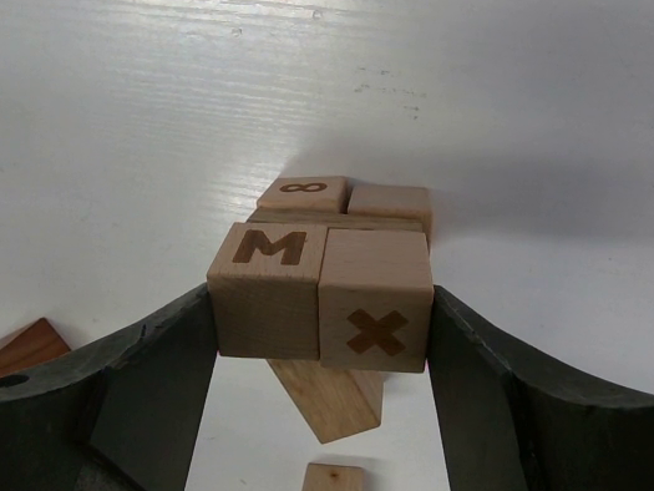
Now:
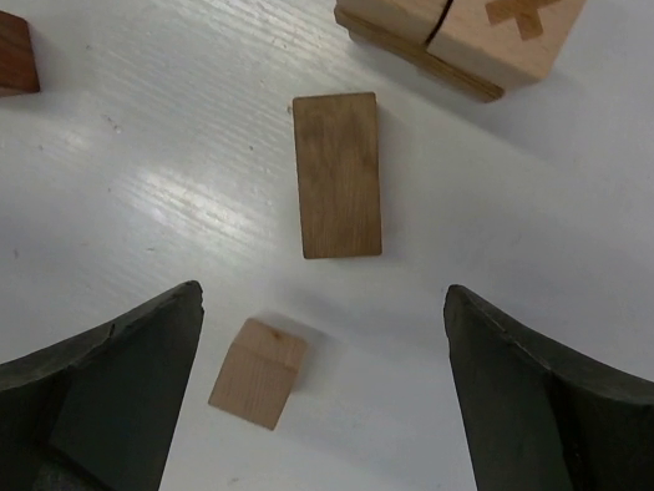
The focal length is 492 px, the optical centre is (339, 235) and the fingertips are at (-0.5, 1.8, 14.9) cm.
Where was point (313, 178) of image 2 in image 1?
[299, 390]
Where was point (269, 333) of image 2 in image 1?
[327, 475]
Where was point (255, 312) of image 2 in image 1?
[312, 457]
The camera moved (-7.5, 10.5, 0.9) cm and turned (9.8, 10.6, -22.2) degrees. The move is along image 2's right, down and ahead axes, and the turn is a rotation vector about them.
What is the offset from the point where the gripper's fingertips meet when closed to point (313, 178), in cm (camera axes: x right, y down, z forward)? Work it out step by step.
In image 1: (299, 390)
Lens distortion: small
Without the rotation = (299, 390) rotated by (-9.8, -10.6, 22.2) degrees = (120, 447)
Parallax in y = 447 − 178 = 269 px
Pixels from centre = 447 − 235 = 212 px
Depth = (focal length × move down − pixels from centre × move ahead) ÷ parallax = (492 × 10.5 − 212 × 0.9) ÷ 269 = (5166 − 190.8) ÷ 269 = 4975.2 ÷ 269 = 18.5 cm
Right of the camera = (x − centre x) × depth ÷ focal length = (313 − 339) × 18.5 ÷ 492 = -1.0 cm
Down from the camera = (y − centre y) × depth ÷ focal length = (178 − 235) × 18.5 ÷ 492 = -2.1 cm
Offset = (right, down, depth) − fingertips = (-1.0, -2.1, 18.5) − (-0.5, 1.8, 14.9) = (-0.5, -3.9, 3.6) cm
Between the fingers? no
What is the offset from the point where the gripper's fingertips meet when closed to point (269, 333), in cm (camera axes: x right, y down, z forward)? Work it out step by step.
In image 1: (327, 475)
Lens distortion: small
Without the rotation = (327, 475) rotated by (-9.8, -10.6, 22.2) degrees = (108, 555)
Parallax in y = 555 − 333 = 222 px
Pixels from centre = 555 − 235 = 320 px
Depth = (focal length × move down − pixels from centre × move ahead) ÷ parallax = (492 × 10.5 − 320 × 0.9) ÷ 222 = (5166 − 288) ÷ 222 = 4878 ÷ 222 = 22.0 cm
Right of the camera = (x − centre x) × depth ÷ focal length = (269 − 339) × 22.0 ÷ 492 = -3.1 cm
Down from the camera = (y − centre y) × depth ÷ focal length = (333 − 235) × 22.0 ÷ 492 = 4.4 cm
Offset = (right, down, depth) − fingertips = (-3.1, 4.4, 22.0) − (-0.5, 1.8, 14.9) = (-2.6, 2.6, 7.1) cm
Between the fingers? no
